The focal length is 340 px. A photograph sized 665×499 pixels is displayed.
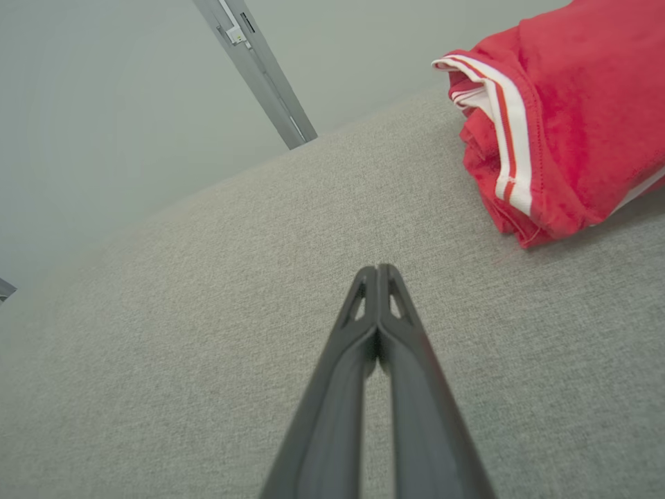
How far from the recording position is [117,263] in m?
0.418

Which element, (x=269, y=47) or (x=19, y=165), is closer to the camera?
(x=269, y=47)

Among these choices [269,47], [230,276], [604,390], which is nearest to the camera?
[604,390]

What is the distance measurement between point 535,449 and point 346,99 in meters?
0.704

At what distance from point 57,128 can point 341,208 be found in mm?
760

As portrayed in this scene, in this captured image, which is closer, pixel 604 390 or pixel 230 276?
pixel 604 390

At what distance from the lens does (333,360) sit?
0.233 feet

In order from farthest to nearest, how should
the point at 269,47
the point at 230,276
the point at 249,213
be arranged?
the point at 269,47, the point at 249,213, the point at 230,276

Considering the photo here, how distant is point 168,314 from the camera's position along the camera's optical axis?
0.282 meters

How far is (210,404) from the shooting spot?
0.204 meters

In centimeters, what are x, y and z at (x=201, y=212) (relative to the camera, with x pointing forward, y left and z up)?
(40.6, 14.7, 4.2)

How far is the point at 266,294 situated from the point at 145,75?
62.7 centimetres

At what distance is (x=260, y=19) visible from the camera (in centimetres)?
60.4

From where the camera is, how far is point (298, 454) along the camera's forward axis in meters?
0.056

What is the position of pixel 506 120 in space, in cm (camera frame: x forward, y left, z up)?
(17.0, -9.2, 6.8)

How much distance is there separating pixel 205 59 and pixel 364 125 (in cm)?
43.2

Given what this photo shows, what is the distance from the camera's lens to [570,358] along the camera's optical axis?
0.435 ft

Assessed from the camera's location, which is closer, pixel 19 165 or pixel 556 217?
pixel 556 217

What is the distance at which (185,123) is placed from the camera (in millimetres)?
729

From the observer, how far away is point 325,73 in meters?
0.671

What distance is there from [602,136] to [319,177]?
227mm

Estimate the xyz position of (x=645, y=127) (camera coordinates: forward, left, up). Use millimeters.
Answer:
(130, -134, 52)

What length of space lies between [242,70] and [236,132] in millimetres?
129
